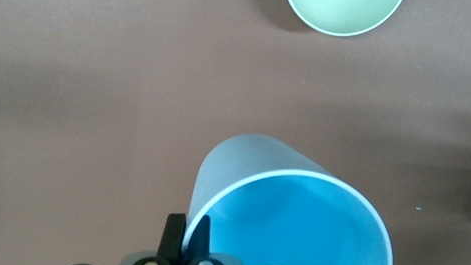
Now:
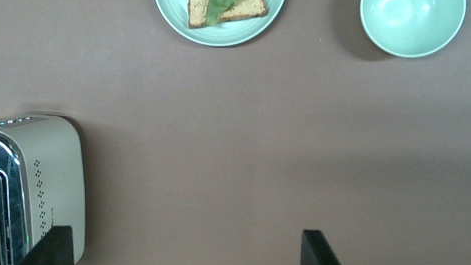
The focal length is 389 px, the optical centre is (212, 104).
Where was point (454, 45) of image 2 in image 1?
[388, 26]
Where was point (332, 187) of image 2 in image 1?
hidden
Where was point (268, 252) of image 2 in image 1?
[141, 239]
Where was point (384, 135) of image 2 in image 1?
[291, 122]
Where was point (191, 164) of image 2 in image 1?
[55, 130]
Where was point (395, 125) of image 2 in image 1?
[305, 112]
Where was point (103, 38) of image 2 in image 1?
out of view
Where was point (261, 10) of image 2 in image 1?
out of view
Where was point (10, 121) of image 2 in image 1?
out of view
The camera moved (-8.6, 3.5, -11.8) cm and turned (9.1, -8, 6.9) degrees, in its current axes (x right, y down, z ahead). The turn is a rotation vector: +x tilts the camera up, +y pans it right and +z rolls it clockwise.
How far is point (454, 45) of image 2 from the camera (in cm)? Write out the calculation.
Match in image 1: (388, 26)
Lens distortion: small
With the camera's turn undone = (388, 26) rotated by (-9.1, 8, -6.9) degrees = (445, 60)
Disparity in y = 60 − 45 = 15 px
Pixels from centre = 60 − 104 = -44 px
Depth = (focal length × move down − pixels from centre × move ahead) / disparity = (389 × 3.5 − (-44) × (-11.8)) / 15 = (1361.5 − 519.2) / 15 = 842.3 / 15 = 56.2 cm
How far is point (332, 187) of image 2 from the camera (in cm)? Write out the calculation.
Match in image 1: hidden, so can't triangulate
Depth by eye ≈ 59.2 cm
